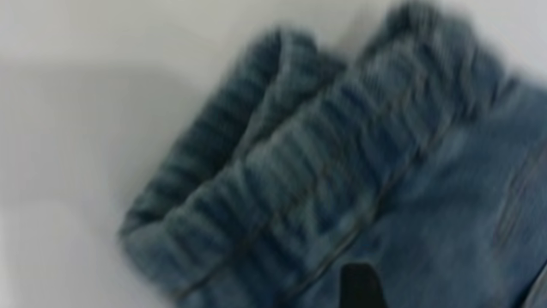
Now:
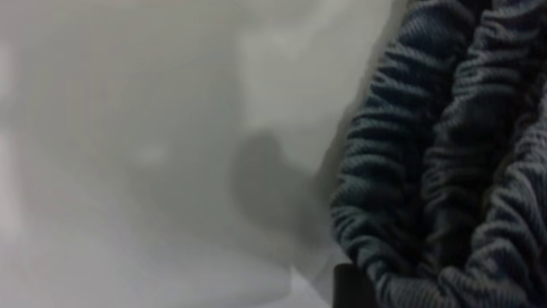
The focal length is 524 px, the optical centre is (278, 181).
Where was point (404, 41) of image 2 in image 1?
[243, 108]
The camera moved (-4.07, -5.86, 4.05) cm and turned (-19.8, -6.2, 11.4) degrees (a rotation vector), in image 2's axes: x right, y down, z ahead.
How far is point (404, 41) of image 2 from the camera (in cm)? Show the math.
Match in image 1: (243, 108)
Lens distortion: small
Corrected for the turn = (243, 108) rotated by (19.8, 6.2, -11.4) degrees = (264, -89)
Shift in x = 264 − 404 = -140 px
Pixels from centre = 264 − 278 = -14 px
Depth = (focal length × move right − pixels from centre × move ahead) ÷ shift = (524 × (-4.07) − (-14) × 4.05) ÷ (-140) = (-2132.68 − (-56.7)) ÷ (-140) = -2075.98 ÷ (-140) = 14.8 cm
